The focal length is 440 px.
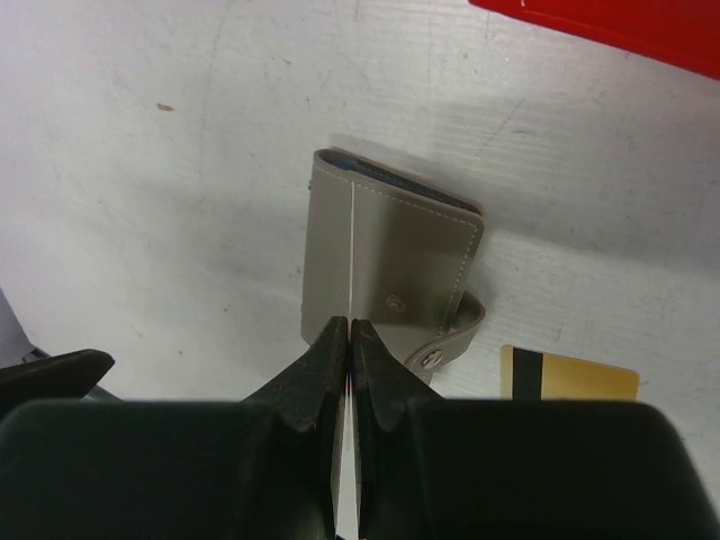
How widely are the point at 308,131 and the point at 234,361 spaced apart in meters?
0.200

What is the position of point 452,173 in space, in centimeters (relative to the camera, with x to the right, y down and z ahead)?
(3.7, -3.7, 17.1)

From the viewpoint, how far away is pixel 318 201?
0.640 ft

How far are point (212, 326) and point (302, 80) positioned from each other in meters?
0.200

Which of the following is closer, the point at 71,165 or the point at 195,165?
the point at 195,165

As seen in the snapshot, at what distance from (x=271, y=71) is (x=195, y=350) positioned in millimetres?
240

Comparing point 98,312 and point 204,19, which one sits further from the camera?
point 98,312

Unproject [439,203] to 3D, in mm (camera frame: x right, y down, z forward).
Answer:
(31, -25, 167)

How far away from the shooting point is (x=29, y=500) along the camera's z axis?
29mm

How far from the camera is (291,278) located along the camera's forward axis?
0.250 m

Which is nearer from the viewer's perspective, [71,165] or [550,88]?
[550,88]

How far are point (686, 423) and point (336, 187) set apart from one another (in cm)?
16.7

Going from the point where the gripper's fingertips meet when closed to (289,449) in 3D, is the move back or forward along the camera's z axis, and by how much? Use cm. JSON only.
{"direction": "back", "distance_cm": 10.5}

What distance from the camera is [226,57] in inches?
7.87

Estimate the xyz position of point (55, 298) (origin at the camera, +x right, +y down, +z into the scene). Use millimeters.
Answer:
(-320, 32, 464)

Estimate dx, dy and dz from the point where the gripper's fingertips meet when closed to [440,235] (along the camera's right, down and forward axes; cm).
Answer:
(3.5, -3.1, 2.0)

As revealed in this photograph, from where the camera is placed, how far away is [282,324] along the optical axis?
0.905 feet

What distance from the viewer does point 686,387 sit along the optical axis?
6.45 inches

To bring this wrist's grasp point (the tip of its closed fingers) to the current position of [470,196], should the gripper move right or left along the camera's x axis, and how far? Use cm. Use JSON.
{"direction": "right", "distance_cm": 4.7}

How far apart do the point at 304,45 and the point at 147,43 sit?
9.7 cm

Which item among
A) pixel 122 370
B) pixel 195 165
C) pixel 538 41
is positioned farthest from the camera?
pixel 122 370

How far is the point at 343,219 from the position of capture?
18.8 centimetres

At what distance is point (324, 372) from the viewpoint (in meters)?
0.093

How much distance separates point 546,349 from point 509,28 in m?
0.125

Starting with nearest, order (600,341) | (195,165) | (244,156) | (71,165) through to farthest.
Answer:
(600,341) < (244,156) < (195,165) < (71,165)

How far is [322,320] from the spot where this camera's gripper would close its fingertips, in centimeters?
8.0

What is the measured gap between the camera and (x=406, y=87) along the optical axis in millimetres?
164
